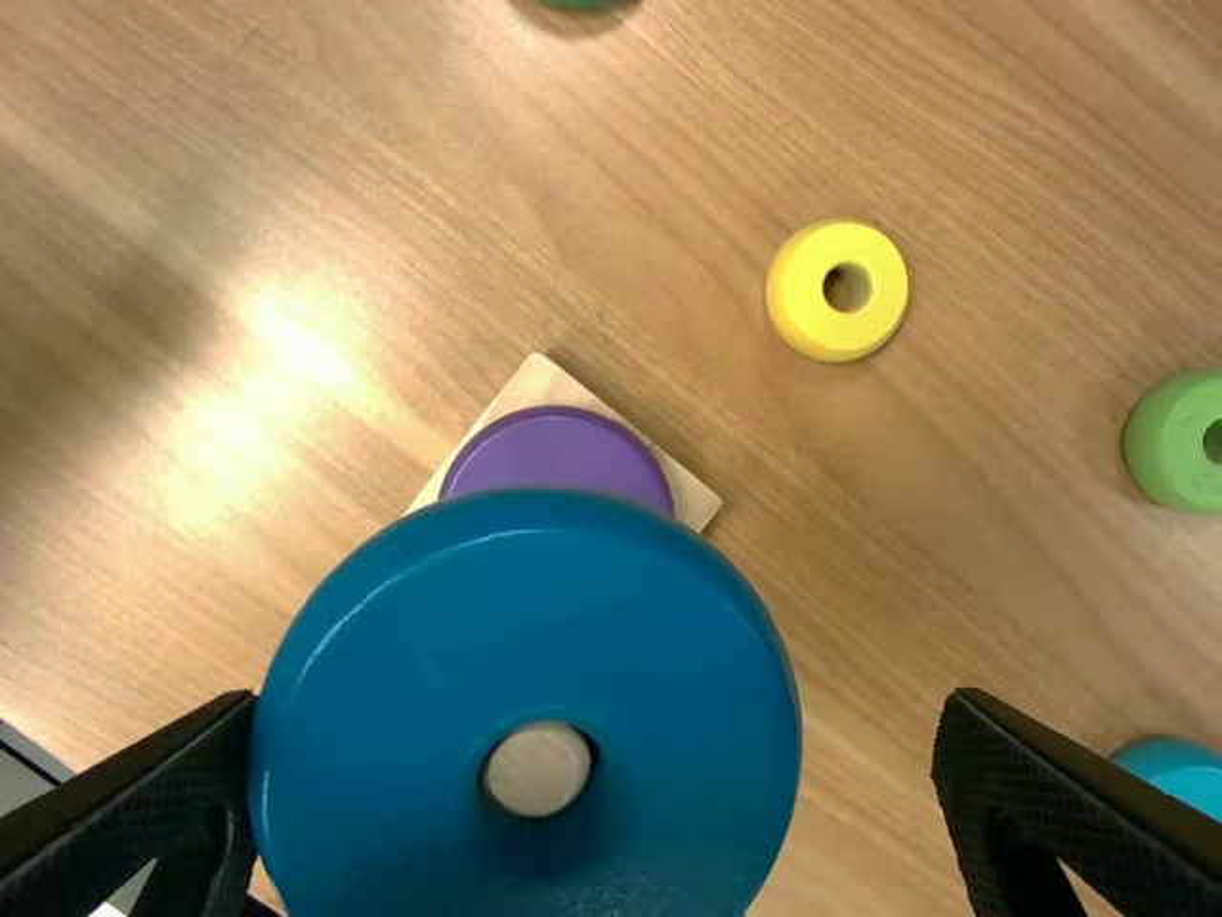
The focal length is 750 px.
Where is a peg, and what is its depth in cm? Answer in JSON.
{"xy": [539, 770], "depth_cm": 8.3}
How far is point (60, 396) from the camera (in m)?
0.26
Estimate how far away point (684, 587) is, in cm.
8.3
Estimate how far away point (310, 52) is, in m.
0.26
